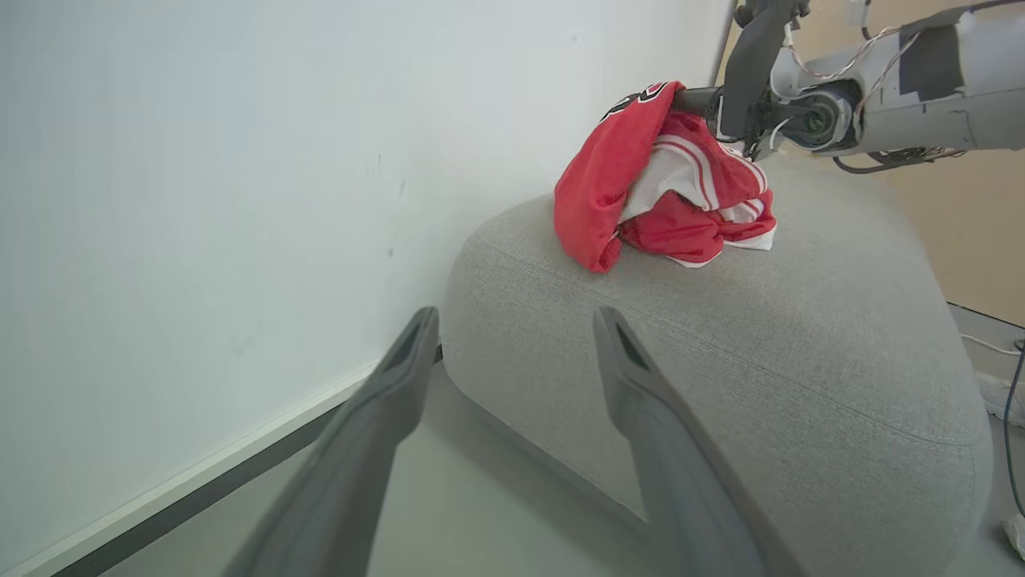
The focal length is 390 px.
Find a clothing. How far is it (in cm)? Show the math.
Location: (649, 155)
Edge pixels: (559, 181), (761, 169)
Size in the image = sqrt((761 - 559)**2 + (181 - 169)**2) = 202 px
Real size ~ 19.2 cm
Distance from the camera = focal length * real size / size in the image = 390 * 19.2 / 202 = 37.1 cm
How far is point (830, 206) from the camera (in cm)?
54.5
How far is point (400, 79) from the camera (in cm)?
44.8
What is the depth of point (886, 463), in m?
0.271
